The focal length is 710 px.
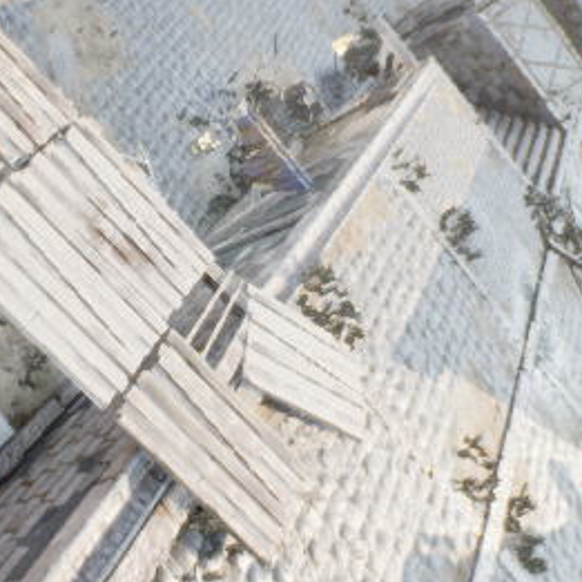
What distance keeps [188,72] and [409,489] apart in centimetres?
999

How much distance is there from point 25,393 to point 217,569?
4.45 m

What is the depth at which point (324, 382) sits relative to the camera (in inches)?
332

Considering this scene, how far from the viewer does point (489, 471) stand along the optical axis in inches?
412

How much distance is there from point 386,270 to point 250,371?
3.87 meters

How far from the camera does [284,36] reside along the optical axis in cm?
1877

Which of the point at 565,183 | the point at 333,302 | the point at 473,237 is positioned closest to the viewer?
the point at 333,302

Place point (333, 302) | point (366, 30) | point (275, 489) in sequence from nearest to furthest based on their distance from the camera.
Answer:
1. point (275, 489)
2. point (333, 302)
3. point (366, 30)

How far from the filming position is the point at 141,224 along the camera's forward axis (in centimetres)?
714

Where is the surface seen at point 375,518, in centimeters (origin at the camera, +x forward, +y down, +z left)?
(835, 255, -88)

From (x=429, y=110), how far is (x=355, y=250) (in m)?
5.28

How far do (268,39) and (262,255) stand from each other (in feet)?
31.1

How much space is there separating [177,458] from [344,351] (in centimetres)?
323

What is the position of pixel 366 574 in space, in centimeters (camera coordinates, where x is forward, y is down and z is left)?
(788, 300, -73)

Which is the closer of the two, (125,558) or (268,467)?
(125,558)

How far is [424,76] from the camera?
1497 cm

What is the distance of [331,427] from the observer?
8.29 meters

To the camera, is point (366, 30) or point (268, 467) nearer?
point (268, 467)

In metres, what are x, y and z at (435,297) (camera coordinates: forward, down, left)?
(11.47, 0.10, -2.09)

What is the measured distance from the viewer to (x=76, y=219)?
260 inches

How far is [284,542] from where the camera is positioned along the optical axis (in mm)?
7201

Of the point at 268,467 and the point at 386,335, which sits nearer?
the point at 268,467

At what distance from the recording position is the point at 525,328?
13.3m
